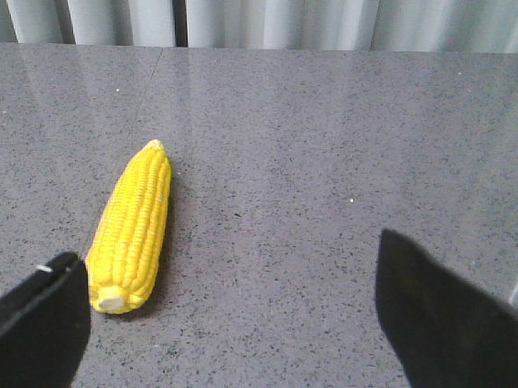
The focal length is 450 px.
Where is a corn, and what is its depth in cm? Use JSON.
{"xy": [124, 251], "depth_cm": 29.9}
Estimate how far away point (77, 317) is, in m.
0.11
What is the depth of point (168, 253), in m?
0.36
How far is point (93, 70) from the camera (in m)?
0.62
